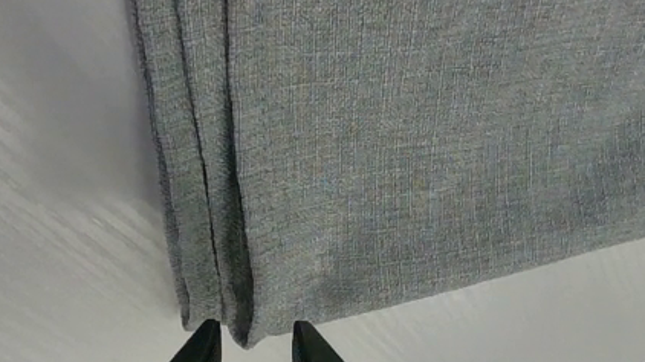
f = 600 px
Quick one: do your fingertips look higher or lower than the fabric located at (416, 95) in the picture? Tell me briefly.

In the picture, the fingertips appear lower than the fabric located at (416, 95).

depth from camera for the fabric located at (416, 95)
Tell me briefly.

The camera is 16.3 cm from the fabric.

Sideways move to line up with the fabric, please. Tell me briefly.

I'd say 4.4 cm to the right.

